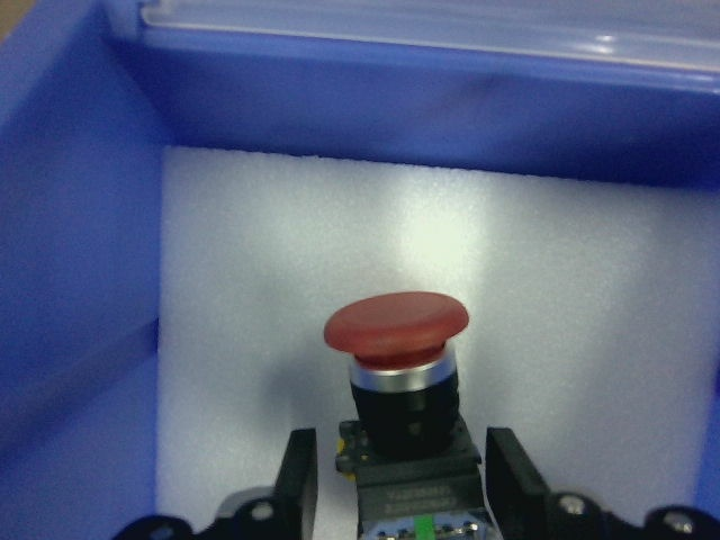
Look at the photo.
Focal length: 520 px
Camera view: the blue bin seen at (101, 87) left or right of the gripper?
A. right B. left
B

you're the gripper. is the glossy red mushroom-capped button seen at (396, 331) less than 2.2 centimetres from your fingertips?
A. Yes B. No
B

